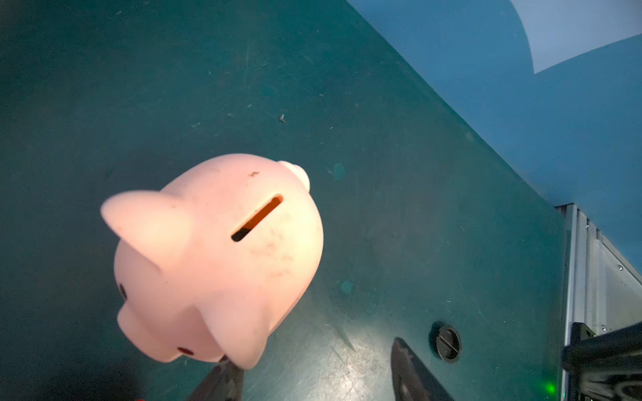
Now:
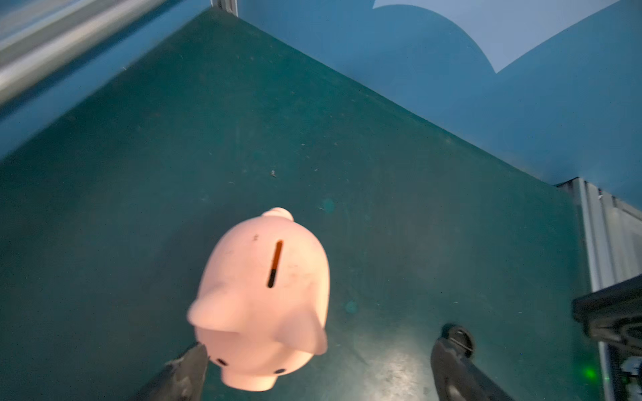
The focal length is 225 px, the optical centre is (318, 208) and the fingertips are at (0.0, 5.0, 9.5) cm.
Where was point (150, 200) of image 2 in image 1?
[126, 110]
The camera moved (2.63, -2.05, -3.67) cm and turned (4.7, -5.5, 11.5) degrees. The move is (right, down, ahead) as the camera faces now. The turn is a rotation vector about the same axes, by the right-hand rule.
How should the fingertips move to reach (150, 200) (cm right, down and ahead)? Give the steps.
Same point in image 1: (126, 110)
Lens distortion: small, but non-square pixels can throw off triangulation
Depth by eye ≈ 23.3 cm
Right of the camera = (x - centre x) · depth / focal length = (150 - 318) · 23.3 / 225 = -17.4 cm
Down from the camera = (y - centre y) · depth / focal length = (200 - 208) · 23.3 / 225 = -0.8 cm
Offset = (right, down, depth) - fingertips = (-17.4, -0.8, 23.3) - (0.0, 5.0, 9.5) = (-17.4, -5.8, 13.8) cm
Between the fingers? no
